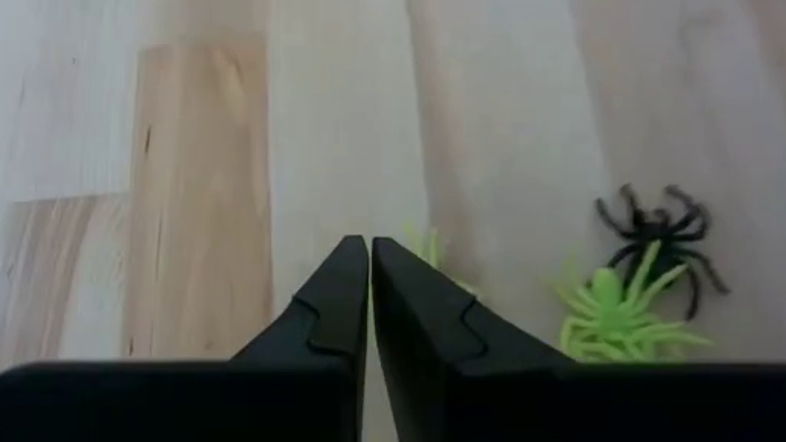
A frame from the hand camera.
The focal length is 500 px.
Q: To push the green spider located at [625, 305] away from the yellow-green spider located at [431, 247], should I put my hand on the left or right side of the green spider located at [625, 305], as seen from the camera?
A: left
Q: With respect to the green spider located at [625, 305], does a leftward slide of the gripper in the camera image move it toward it or away from it?
A: away from it
